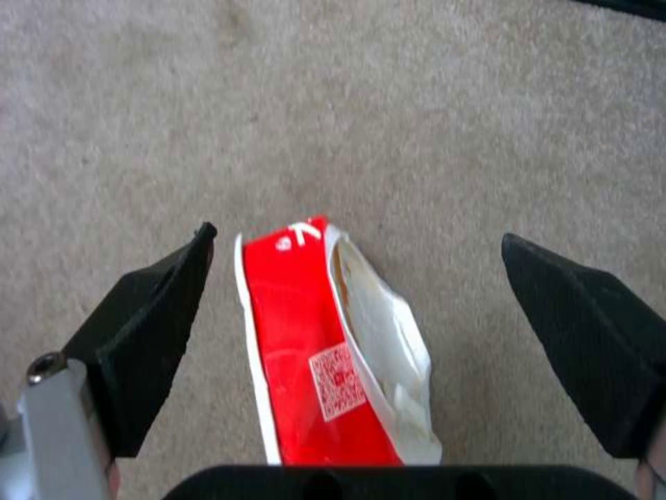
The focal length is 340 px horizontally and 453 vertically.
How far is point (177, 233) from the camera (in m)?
0.219
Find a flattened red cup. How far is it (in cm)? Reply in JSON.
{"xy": [312, 346], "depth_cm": 16.9}
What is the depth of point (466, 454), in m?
0.175
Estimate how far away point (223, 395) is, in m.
0.183
